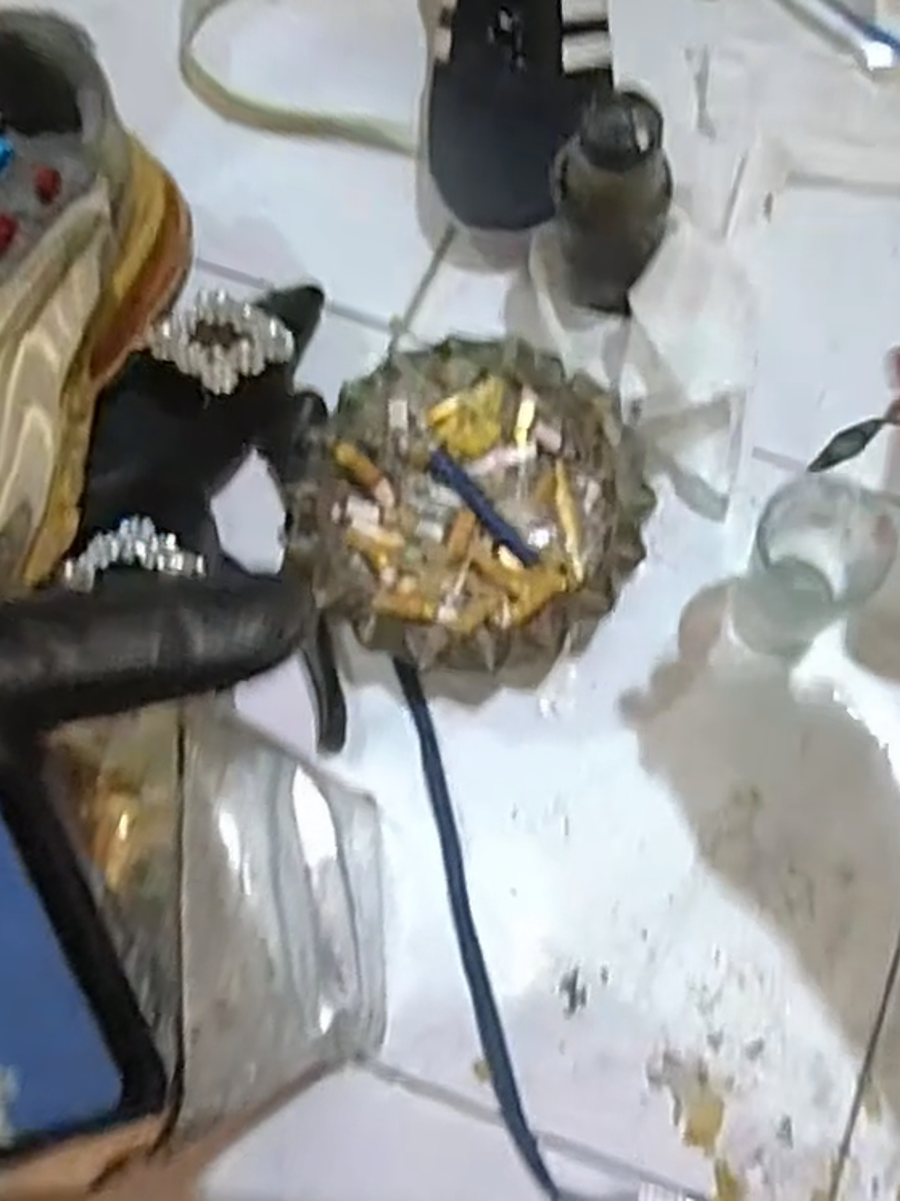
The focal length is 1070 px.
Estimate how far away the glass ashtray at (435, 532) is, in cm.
46.0
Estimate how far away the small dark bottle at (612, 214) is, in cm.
45.7
